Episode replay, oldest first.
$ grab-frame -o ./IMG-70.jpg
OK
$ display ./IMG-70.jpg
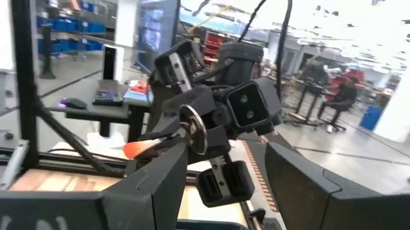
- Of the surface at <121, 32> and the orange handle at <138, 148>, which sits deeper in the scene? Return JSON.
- {"result": "surface at <121, 32>"}
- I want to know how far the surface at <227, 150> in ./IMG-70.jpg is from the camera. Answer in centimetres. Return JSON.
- {"result_cm": 21}
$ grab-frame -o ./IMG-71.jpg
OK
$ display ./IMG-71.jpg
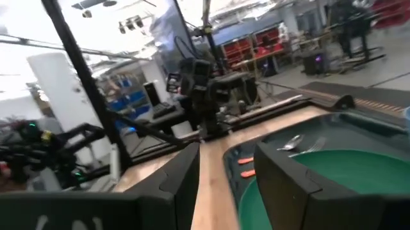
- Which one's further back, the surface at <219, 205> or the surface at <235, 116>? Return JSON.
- {"result": "surface at <235, 116>"}
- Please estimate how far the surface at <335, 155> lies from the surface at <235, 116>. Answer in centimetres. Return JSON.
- {"result_cm": 58}
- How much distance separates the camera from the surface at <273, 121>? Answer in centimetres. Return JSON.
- {"result_cm": 80}
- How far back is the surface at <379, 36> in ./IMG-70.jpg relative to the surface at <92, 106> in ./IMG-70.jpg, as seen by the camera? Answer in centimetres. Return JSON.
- {"result_cm": 361}
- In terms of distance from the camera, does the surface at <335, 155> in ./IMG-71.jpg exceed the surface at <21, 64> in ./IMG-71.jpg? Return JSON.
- {"result": false}
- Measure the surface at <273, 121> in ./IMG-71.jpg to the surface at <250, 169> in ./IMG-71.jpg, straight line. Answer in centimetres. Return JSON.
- {"result_cm": 34}
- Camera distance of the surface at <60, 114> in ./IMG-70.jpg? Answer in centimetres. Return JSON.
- {"result_cm": 113}
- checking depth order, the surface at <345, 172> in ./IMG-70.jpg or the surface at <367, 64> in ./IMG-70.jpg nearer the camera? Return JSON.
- {"result": "surface at <345, 172> in ./IMG-70.jpg"}
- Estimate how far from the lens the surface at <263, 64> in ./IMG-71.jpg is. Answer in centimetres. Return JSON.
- {"result_cm": 537}
